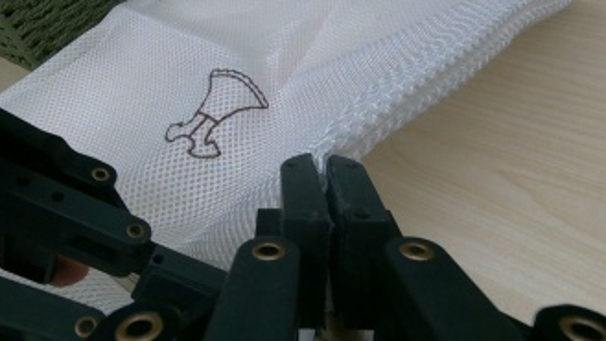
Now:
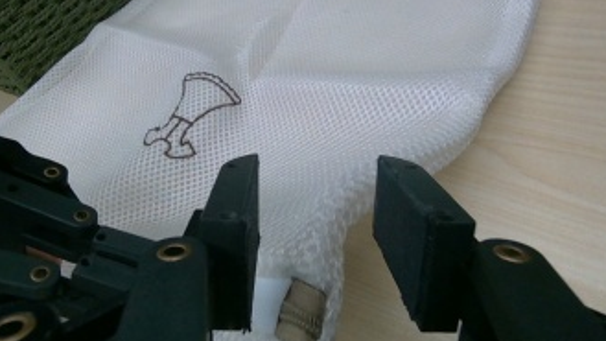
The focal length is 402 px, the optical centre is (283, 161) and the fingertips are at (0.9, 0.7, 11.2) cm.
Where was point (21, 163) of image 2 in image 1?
[66, 163]
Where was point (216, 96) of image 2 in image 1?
[245, 97]
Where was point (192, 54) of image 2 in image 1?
[219, 49]
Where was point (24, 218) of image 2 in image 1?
[68, 229]
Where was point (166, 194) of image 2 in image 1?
[188, 195]
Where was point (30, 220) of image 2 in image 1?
[74, 232]
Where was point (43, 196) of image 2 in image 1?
[91, 206]
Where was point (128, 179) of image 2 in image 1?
[147, 177]
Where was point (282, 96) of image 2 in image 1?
[311, 104]
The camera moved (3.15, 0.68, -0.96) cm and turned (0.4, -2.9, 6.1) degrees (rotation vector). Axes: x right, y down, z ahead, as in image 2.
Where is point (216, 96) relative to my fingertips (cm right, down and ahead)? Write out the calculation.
Match in image 1: (245, 97)
Lens distortion: small
Corrected for the turn = (245, 97) rotated by (-0.4, 2.9, -6.1) degrees = (259, 103)
Disparity in x = 259 - 216 = 43 px
Pixels from centre = 259 - 283 = -24 px
Depth = (focal length * move right - pixels from centre * move ahead) / disparity = (402 * 3.15 - (-24) * (-0.96)) / 43 = (1266.3 - 23.04) / 43 = 1243.26 / 43 = 28.9 cm
Right of the camera = (x - centre x) * depth / focal length = (216 - 283) * 28.9 / 402 = -4.8 cm
Down from the camera = (y - centre y) * depth / focal length = (96 - 161) * 28.9 / 402 = -4.7 cm
From the fingertips = (right, down, depth) - fingertips = (-4.8, -4.7, 28.9) - (0.9, 0.7, 11.2) = (-5.7, -5.4, 17.7) cm
Between the fingers? no
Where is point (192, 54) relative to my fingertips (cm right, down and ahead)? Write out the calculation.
Match in image 1: (219, 49)
Lens distortion: small
Corrected for the turn = (219, 49) rotated by (-0.4, 2.9, -6.1) degrees = (229, 59)
Disparity in x = 229 - 192 = 37 px
Pixels from centre = 229 - 283 = -54 px
Depth = (focal length * move right - pixels from centre * move ahead) / disparity = (402 * 3.15 - (-54) * (-0.96)) / 37 = (1266.3 - 51.84) / 37 = 1214.46 / 37 = 32.8 cm
Right of the camera = (x - centre x) * depth / focal length = (192 - 283) * 32.8 / 402 = -7.4 cm
Down from the camera = (y - centre y) * depth / focal length = (54 - 161) * 32.8 / 402 = -8.7 cm
From the fingertips = (right, down, depth) - fingertips = (-7.4, -8.7, 32.8) - (0.9, 0.7, 11.2) = (-8.3, -9.4, 21.6) cm
Between the fingers? no
